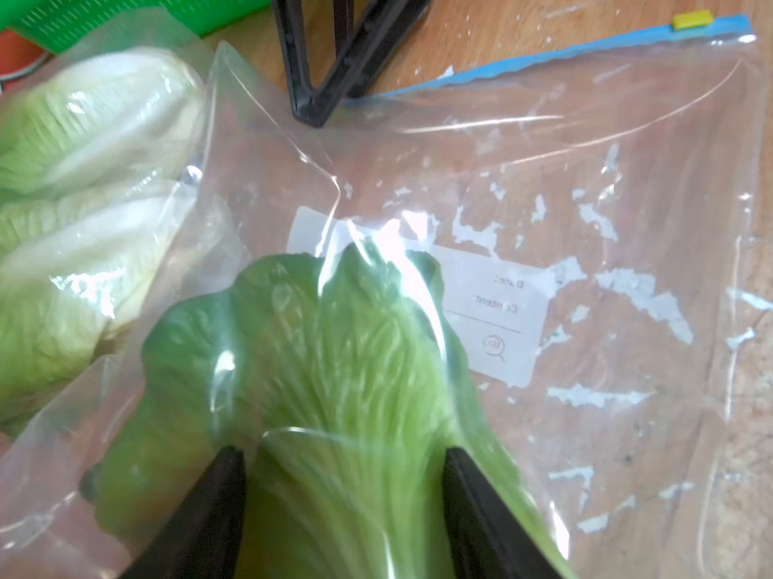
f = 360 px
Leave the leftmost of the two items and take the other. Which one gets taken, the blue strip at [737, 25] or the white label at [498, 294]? the blue strip
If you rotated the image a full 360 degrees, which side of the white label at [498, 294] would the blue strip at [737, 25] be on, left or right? right
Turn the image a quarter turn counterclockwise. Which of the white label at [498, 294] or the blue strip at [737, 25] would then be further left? the blue strip
